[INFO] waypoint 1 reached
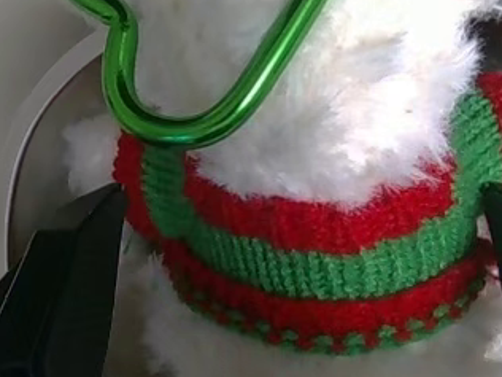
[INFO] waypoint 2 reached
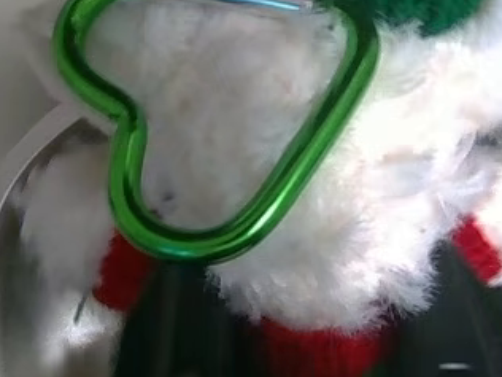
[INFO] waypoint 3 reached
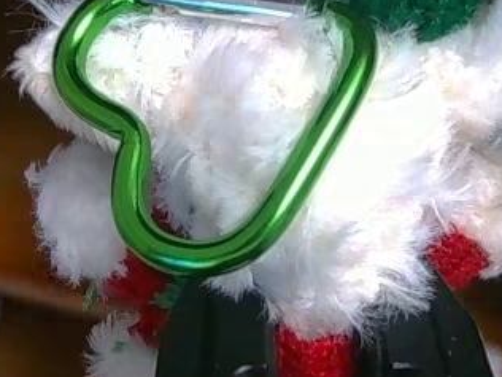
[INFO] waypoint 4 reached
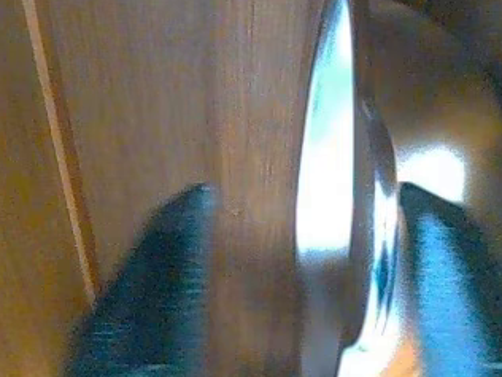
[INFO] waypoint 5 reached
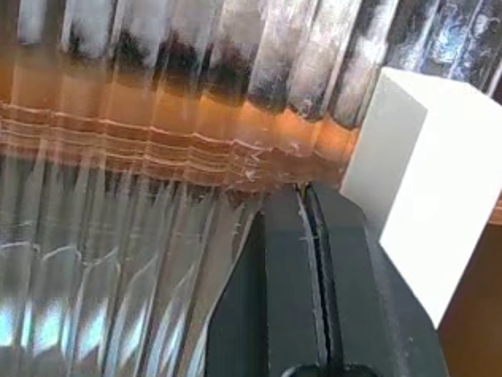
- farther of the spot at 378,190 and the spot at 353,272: The spot at 378,190
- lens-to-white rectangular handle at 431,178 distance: 3.6 inches
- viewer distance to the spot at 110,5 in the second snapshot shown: 3.1 inches
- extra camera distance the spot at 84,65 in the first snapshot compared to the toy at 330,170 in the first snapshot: 1.3 inches
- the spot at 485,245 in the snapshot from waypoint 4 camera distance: 3.7 inches
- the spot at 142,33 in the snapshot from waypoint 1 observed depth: 3.7 inches
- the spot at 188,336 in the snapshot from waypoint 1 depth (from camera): 4.5 inches
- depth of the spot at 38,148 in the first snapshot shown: 5.2 inches
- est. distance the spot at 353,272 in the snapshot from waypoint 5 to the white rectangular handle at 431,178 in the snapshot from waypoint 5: 0.9 inches
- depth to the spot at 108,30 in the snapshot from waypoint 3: 3.2 inches
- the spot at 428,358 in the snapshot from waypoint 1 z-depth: 4.1 inches
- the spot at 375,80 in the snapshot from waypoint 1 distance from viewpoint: 3.5 inches
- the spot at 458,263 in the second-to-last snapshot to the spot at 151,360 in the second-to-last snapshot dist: 1.8 inches
